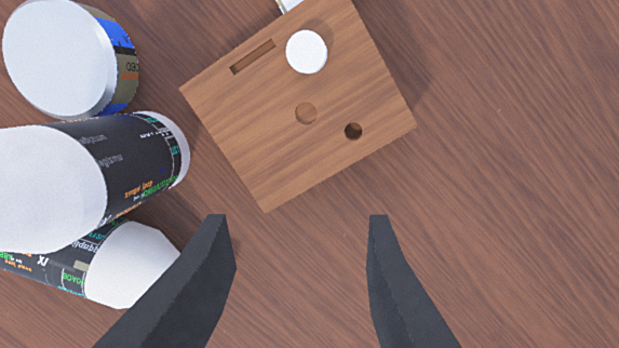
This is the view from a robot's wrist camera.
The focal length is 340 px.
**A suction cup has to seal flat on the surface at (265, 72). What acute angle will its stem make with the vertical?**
~0 degrees

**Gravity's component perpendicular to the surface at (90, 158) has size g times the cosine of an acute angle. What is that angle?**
~89 degrees

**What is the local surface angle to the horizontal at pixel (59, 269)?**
~4 degrees

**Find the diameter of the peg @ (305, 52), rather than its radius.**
~2 centimeters

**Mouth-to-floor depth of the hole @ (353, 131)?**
~1 centimeter

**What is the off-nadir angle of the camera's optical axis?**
~16 degrees

